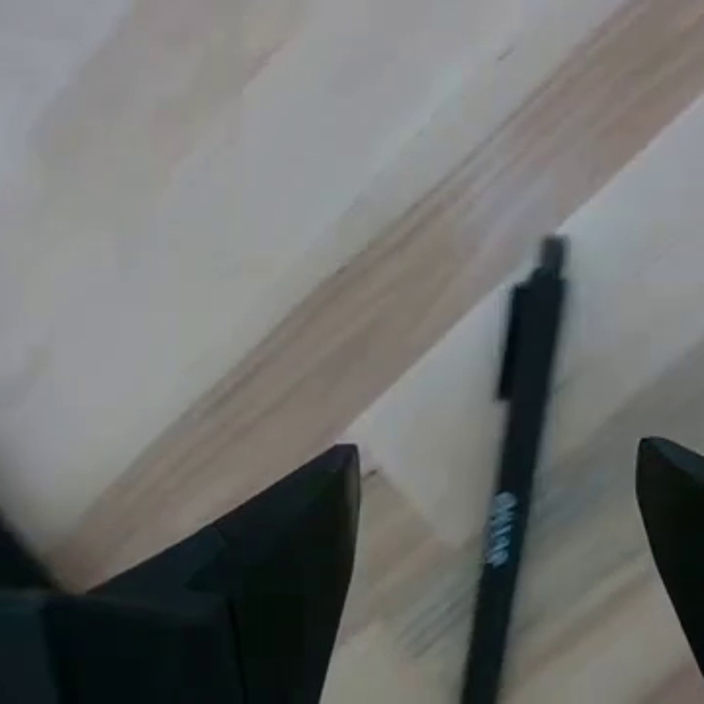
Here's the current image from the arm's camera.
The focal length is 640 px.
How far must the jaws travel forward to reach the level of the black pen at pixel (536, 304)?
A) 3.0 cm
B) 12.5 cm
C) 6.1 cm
C
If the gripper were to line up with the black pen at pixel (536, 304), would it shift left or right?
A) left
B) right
B
